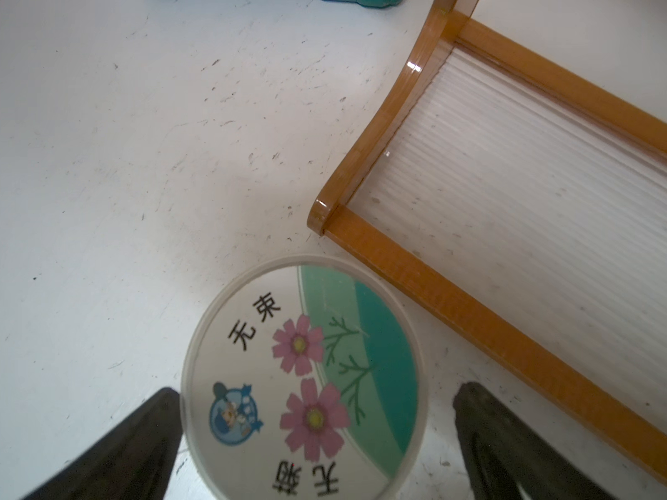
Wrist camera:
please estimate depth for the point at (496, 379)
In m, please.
0.178 metres
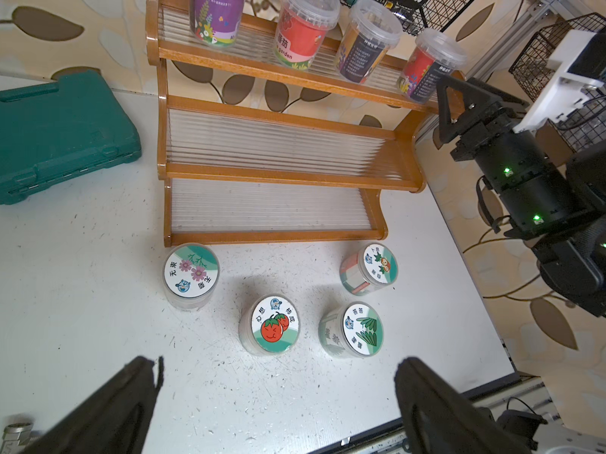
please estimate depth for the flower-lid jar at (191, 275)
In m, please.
0.358 metres
